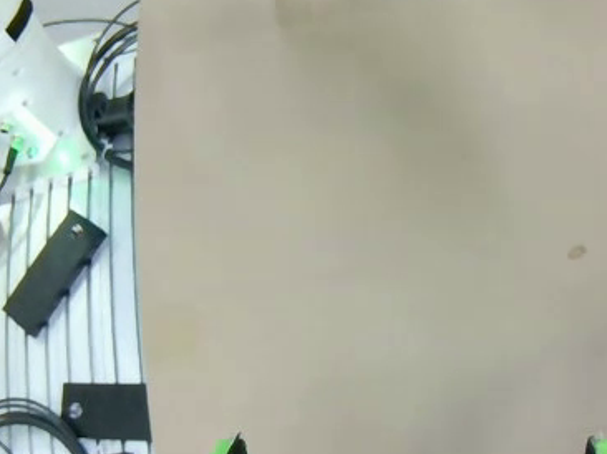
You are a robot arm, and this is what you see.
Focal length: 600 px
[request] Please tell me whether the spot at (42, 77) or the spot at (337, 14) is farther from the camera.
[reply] That would be the spot at (42, 77).
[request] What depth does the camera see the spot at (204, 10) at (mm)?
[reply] Depth: 624 millimeters.
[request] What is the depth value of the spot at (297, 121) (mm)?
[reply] About 537 millimeters.
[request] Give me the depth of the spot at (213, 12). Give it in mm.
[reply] Its depth is about 621 millimeters.
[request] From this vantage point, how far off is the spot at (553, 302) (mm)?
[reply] Somewhere near 427 millimeters.
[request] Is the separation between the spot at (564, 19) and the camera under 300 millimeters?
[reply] no
